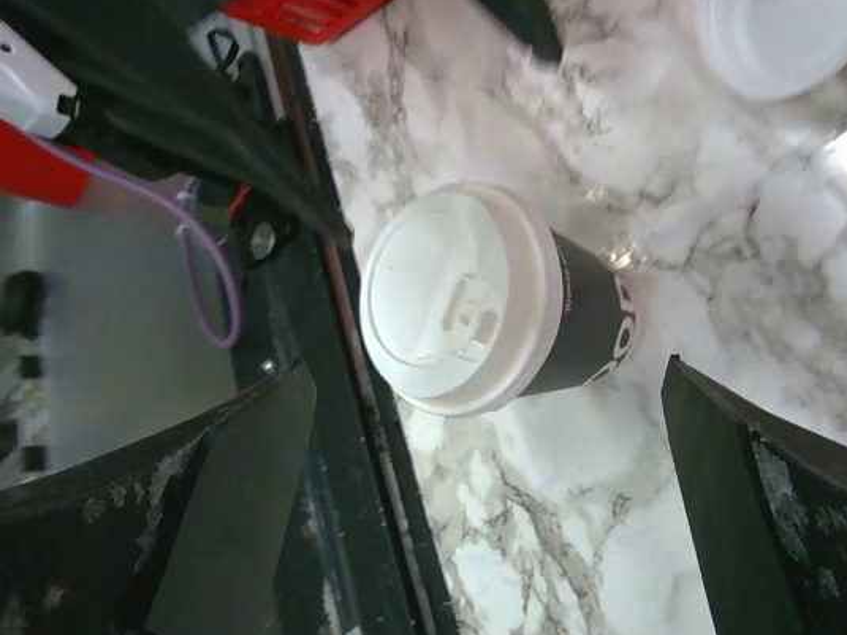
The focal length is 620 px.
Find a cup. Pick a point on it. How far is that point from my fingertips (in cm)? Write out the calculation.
Where the fingertips would meet: pixel (485, 383), depth ≈ 14.9 cm
Cup: pixel (486, 312), depth ≈ 20.9 cm
Ahead = object depth − fingertip depth = 20.9 − 14.9 = 6.0 cm
Right of the fingertips ≈ -0.2 cm
Down from the fingertips ≈ -1.6 cm
Straight-line distance = √(ahead² + right² + down²) = √(6.0² + (-0.2)² + (-1.6)²) = 6.2 cm
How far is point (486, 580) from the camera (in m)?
0.342
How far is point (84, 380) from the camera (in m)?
0.677
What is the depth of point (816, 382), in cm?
25.8
